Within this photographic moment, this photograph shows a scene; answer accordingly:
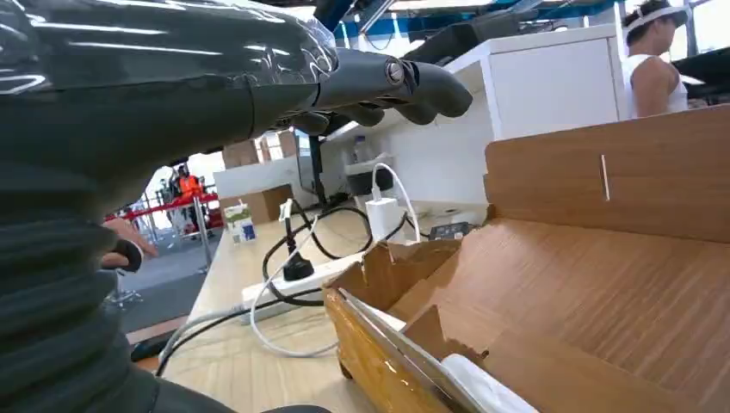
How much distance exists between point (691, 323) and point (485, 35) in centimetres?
41.7

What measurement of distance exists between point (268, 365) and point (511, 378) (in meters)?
0.223

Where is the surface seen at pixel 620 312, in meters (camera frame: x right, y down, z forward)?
(0.113, 0.047, 0.166)

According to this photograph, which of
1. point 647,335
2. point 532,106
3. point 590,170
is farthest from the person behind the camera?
point 532,106

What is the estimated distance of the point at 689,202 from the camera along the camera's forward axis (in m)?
0.174

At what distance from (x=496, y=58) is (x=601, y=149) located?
245 millimetres

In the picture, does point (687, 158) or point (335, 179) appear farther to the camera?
point (335, 179)

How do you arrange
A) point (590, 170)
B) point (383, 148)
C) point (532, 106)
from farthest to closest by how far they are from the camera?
point (383, 148), point (532, 106), point (590, 170)

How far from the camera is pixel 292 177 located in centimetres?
156.2

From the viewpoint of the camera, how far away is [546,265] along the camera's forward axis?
22.2 centimetres

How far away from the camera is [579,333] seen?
0.168m

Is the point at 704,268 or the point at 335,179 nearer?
the point at 704,268

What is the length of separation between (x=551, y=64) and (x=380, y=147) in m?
0.766

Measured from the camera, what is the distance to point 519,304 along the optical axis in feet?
0.678

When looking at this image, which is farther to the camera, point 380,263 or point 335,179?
point 335,179

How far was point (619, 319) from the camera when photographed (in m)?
0.163

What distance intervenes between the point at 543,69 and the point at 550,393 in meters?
0.393

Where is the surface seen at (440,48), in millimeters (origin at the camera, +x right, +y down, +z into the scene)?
(91, -213, 489)

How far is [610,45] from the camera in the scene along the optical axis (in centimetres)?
45.5

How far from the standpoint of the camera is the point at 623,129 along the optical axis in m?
0.193

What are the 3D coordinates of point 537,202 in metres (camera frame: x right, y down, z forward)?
(0.118, -0.004, 0.262)

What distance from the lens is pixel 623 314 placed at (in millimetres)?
165

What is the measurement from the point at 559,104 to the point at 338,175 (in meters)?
1.141
